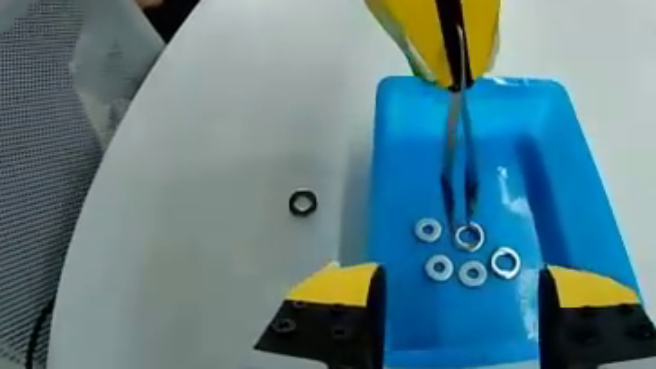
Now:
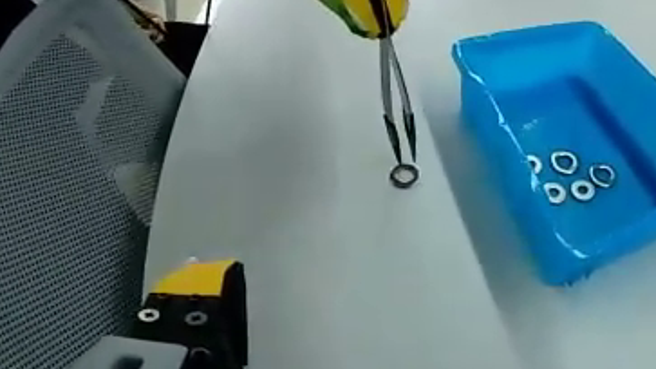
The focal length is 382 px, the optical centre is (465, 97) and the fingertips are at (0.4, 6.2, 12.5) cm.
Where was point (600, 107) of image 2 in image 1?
[540, 183]
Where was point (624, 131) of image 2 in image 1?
[554, 217]
